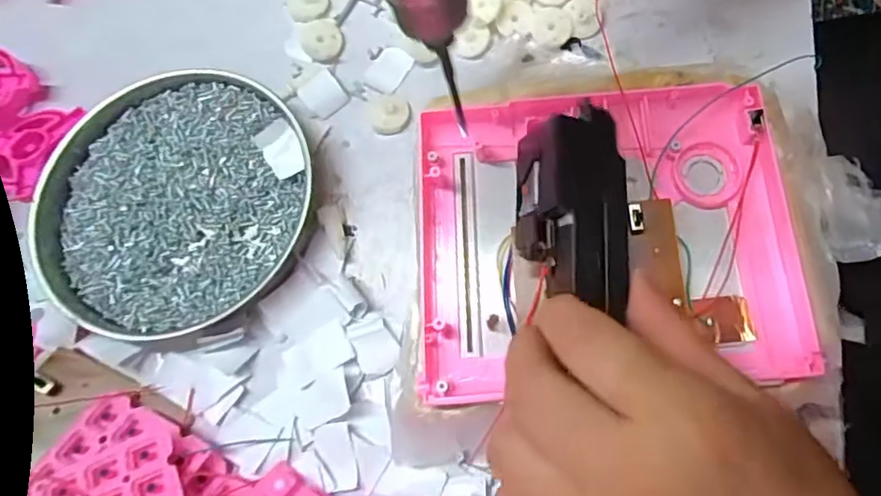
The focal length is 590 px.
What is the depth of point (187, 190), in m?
0.296
